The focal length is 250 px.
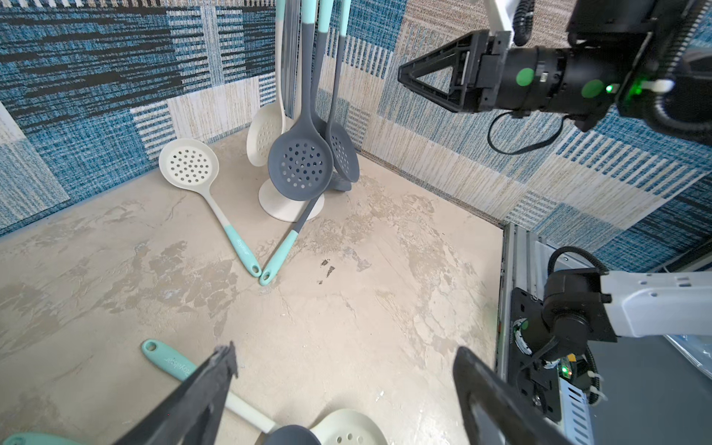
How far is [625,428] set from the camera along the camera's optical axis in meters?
0.364

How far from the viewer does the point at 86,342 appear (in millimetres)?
300

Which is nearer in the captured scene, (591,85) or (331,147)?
(591,85)

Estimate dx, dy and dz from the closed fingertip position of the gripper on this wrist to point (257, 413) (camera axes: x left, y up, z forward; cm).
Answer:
(9.9, -16.3, 19.2)

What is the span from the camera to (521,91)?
263 millimetres

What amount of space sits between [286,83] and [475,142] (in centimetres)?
55.4

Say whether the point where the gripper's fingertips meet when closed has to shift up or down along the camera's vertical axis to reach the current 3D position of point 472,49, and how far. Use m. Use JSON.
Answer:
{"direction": "up", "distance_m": 0.208}

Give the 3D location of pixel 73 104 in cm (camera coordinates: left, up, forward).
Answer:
(42.4, 16.4, 39.0)

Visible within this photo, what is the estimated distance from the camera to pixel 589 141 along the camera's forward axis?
0.486 meters

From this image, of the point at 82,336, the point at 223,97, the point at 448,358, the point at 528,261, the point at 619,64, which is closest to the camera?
the point at 619,64

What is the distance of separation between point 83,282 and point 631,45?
2.213 feet

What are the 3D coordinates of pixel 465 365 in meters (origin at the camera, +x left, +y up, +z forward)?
(-0.044, -0.050, 0.090)

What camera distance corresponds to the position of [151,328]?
0.324m

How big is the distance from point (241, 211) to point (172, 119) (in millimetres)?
257

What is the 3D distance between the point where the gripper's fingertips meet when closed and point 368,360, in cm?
30.1

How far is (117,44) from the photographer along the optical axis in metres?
0.405

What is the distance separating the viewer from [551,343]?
357mm

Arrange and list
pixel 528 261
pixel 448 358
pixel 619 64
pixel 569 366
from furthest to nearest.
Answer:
pixel 528 261
pixel 569 366
pixel 448 358
pixel 619 64

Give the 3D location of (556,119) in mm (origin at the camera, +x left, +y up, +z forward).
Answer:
(-422, 178, 493)

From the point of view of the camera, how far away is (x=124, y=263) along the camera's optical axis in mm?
373

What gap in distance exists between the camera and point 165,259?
1.278ft

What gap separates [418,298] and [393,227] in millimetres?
156

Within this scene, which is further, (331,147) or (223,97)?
(223,97)

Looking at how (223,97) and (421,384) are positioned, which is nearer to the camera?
(421,384)

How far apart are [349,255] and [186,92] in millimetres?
478

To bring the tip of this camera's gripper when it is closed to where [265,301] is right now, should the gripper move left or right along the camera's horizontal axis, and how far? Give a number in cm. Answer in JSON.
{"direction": "left", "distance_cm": 12.0}

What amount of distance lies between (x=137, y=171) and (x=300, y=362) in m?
0.491
